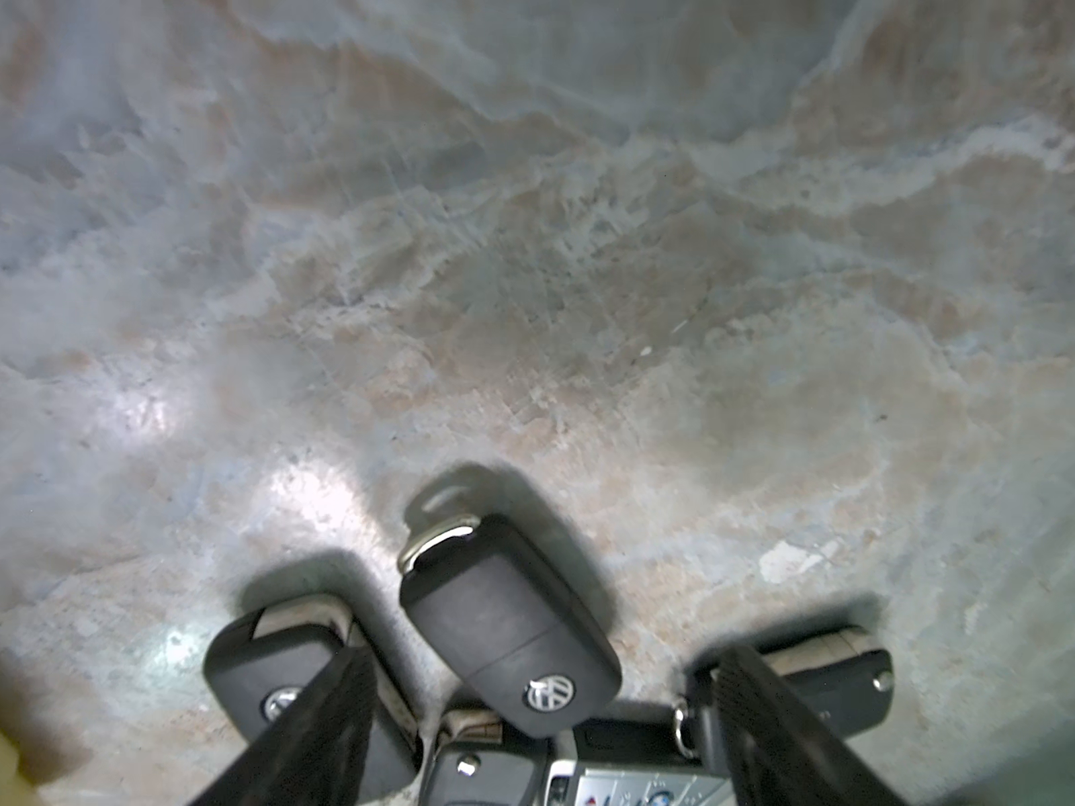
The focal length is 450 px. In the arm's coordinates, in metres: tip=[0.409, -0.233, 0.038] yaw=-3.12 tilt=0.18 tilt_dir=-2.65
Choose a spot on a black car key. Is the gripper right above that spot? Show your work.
Black car key: pixel (493, 608)
Going straight down, the gripper lands at: (532, 611)
Gap right in the picture ≈ -0.009 m
Gap up in the picture ≈ 0.001 m
Picture right, in the arm's axes = (cos(yaw), sin(yaw)) = (cos(-3.12), sin(-3.12)) = (-1.000, -0.022)
Picture up, in the arm's axes = (-sin(yaw), cos(yaw)) = (0.022, -1.000)
Move = gap right * picture right + gap up * picture up = -0.009 * (-1.000, -0.022) + 0.001 * (0.022, -1.000) = (0.009, -0.001) m
Target = tip + move = (0.409, -0.233) + (0.009, -0.001) = (0.418, -0.234) m
Length of the move = sqrt(0.009^2 + (-0.001)^2) = 0.009 m
Lined up (within 0.02 m)? 0.009 < 0.02, so yes
